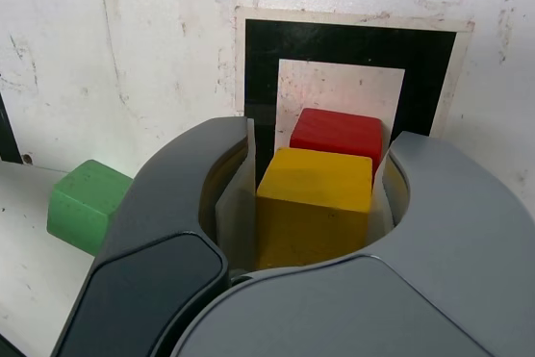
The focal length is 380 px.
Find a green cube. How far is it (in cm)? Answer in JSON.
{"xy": [85, 199], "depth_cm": 22.4}
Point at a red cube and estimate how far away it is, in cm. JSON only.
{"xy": [322, 130], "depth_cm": 17.4}
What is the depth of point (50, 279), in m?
0.34
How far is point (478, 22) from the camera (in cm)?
16.0
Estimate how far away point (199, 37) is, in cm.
19.6
